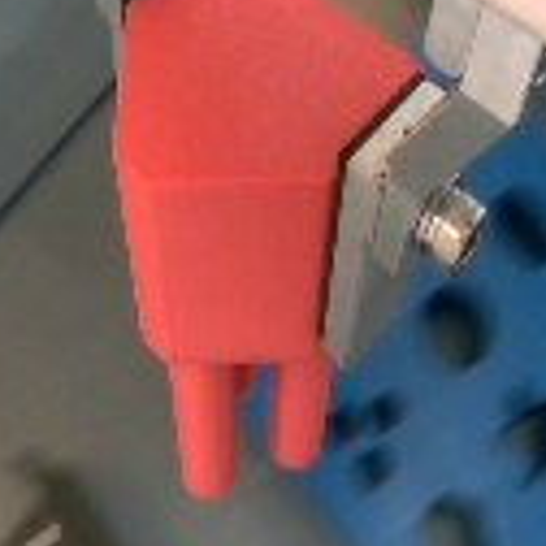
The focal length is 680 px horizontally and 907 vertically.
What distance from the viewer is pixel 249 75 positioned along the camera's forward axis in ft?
0.404

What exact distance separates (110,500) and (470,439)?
24.0cm

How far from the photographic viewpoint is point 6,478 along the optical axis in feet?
1.526

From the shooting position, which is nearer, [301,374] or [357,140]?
[357,140]

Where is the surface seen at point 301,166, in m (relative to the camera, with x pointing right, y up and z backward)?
(0.004, 0.013, -0.111)

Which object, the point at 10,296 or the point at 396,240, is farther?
the point at 10,296

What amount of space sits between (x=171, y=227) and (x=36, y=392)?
40.2 centimetres

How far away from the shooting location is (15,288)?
1.641 feet

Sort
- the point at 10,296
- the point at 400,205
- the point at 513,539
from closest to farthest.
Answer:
the point at 400,205, the point at 513,539, the point at 10,296

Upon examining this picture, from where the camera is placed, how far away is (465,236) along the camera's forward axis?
106 millimetres

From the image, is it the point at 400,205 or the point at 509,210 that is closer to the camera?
the point at 400,205

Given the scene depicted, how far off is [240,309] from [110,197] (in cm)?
40.6

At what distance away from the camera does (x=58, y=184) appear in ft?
1.701

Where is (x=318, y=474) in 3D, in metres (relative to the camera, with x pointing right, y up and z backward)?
(0.027, -0.091, -0.405)

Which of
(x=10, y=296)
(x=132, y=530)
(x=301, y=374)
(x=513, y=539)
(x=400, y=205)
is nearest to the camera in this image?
(x=400, y=205)

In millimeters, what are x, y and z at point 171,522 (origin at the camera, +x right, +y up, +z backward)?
(-70, -128, -452)

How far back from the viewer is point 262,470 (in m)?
0.457

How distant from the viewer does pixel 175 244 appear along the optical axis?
0.118 metres

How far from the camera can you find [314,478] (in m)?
0.405

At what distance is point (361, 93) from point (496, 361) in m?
0.324

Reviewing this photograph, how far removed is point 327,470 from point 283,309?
11.44 inches

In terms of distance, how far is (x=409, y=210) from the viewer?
0.105 meters

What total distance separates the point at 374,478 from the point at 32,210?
298 millimetres
